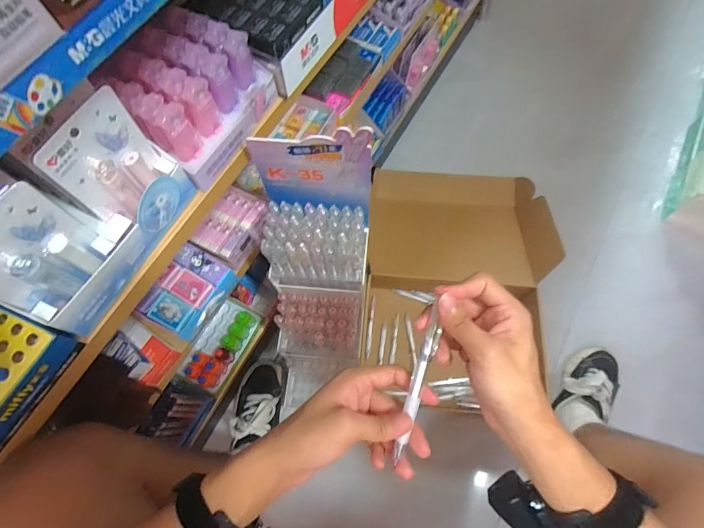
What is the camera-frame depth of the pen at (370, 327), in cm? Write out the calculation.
Edge pixels: (373, 296), (366, 359)
Real size across the line of sight ≈ 14.0 cm
Size in the image = √((373 - 366)² + (359 - 296)²) = 63 px
Focal length ≈ 380 px
Distance = focal length · real size / size in the image = 380 · 14.0 / 63 = 84.4 cm
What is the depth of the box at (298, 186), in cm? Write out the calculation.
Edge pixels: (342, 127), (343, 290)
Real size across the line of sight ≈ 21.5 cm
Size in the image = √((343 - 342)² + (290 - 127)²) = 163 px
Distance = focal length · real size / size in the image = 380 · 21.5 / 163 = 50.1 cm
